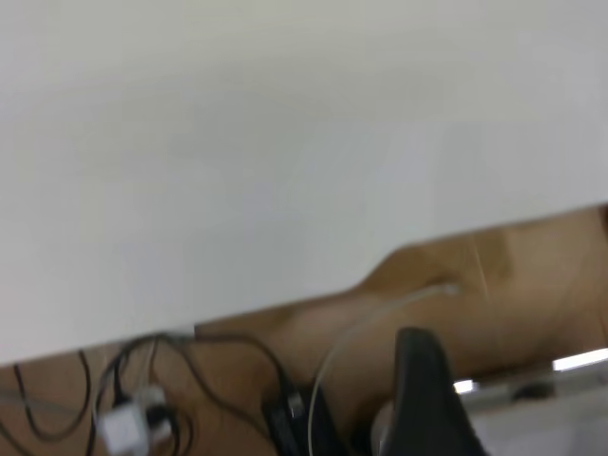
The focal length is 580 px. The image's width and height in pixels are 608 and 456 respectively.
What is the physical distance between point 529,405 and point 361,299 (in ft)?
1.924

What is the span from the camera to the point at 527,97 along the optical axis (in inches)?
18.46

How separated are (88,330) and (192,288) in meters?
0.082

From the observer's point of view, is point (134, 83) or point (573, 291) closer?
point (134, 83)

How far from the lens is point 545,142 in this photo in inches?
18.31

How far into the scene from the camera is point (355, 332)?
4.302 feet

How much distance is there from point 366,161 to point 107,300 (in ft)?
0.741

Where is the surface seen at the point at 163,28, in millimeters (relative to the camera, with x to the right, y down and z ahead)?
(-117, -166, 469)

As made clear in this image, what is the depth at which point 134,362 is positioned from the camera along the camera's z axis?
1.285 m

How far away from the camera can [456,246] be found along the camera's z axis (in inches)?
52.75

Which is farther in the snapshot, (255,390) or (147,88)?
(255,390)

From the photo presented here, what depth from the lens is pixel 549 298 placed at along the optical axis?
132.5 centimetres

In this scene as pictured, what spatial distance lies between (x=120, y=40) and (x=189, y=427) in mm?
1001

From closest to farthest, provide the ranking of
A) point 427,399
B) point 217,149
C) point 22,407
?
1. point 427,399
2. point 217,149
3. point 22,407

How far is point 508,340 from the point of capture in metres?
1.312

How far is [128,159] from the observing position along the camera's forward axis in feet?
1.497

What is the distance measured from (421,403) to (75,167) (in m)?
0.418

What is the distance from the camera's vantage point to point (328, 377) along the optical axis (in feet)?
4.258

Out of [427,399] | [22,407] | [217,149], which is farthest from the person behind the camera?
[22,407]

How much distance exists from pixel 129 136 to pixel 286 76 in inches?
5.21

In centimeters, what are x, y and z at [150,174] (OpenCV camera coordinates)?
(-12.5, -4.7, 45.5)

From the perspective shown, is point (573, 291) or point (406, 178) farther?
point (573, 291)

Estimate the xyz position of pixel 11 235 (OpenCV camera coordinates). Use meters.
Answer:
(-0.227, 0.000, 0.447)
